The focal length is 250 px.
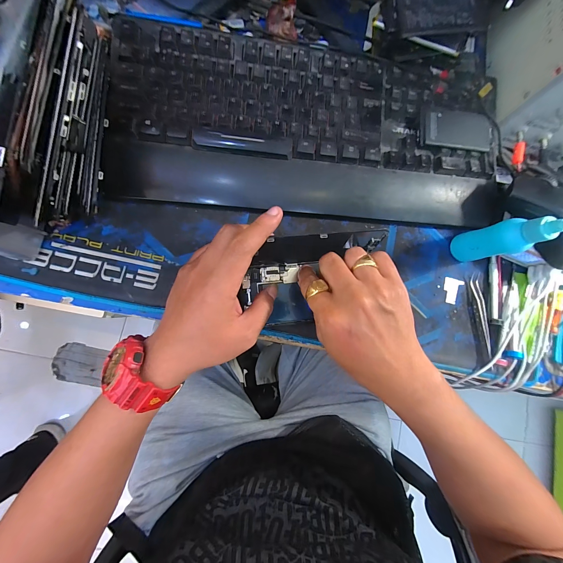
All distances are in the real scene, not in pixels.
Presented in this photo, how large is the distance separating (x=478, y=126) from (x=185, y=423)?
1.992ft

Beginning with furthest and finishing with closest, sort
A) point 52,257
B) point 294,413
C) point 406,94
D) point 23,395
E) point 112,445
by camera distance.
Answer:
point 23,395, point 294,413, point 406,94, point 52,257, point 112,445

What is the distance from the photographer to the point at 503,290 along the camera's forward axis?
318 millimetres

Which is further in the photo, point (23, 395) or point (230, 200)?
point (23, 395)

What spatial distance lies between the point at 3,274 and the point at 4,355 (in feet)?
3.934

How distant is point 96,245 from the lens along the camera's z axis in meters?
0.266

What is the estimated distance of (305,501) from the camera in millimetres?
288

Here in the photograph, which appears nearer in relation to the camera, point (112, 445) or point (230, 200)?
point (112, 445)

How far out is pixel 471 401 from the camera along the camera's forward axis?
1.322 m

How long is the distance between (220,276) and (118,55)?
26.3 cm

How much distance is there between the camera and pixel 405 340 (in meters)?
0.216

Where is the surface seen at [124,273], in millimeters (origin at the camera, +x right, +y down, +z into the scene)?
(-166, -8, 268)

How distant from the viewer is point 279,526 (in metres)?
0.275

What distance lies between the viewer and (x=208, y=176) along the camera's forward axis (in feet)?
0.897

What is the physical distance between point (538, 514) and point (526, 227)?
0.266 metres

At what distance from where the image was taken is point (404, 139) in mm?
293

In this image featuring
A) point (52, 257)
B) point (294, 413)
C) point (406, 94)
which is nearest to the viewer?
point (52, 257)

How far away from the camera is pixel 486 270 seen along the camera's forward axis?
0.323 m

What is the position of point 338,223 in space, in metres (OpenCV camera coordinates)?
(0.068, -0.070, 0.302)

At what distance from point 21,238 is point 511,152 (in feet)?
1.770

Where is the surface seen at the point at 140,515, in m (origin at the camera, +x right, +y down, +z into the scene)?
(-0.216, 0.359, 0.388)

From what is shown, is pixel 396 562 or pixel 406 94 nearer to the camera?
pixel 396 562

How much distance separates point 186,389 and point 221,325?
336mm
